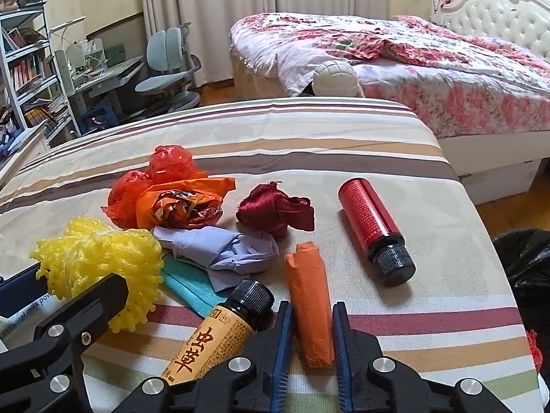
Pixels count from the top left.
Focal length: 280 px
[request] Depth comparison between the yellow-labelled bottle at <221, 335> and the red bottle at <370, 220>: which is farther?
[reply] The red bottle
[request] The folded orange wrapper, length end to end?
[reply] 0.054 m
[request] Set the gripper width for the folded orange wrapper: how wide is it?
[reply] 0.015 m
[request] For the dark red cloth scrap and the floral cover, whose distance to the camera is larger?
[reply] The floral cover
[request] Which of the desk chair and the striped tablecloth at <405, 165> is at the front, depth-wise?
[reply] The striped tablecloth
